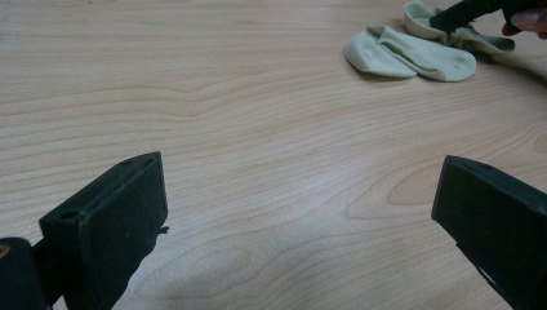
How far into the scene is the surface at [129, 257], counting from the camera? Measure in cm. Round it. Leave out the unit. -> 7
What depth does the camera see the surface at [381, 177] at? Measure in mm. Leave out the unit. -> 164
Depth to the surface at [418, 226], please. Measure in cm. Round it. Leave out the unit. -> 14
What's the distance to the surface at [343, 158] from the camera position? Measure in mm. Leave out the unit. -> 171
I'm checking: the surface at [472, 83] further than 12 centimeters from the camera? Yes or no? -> yes
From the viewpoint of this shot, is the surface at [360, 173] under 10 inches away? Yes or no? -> yes
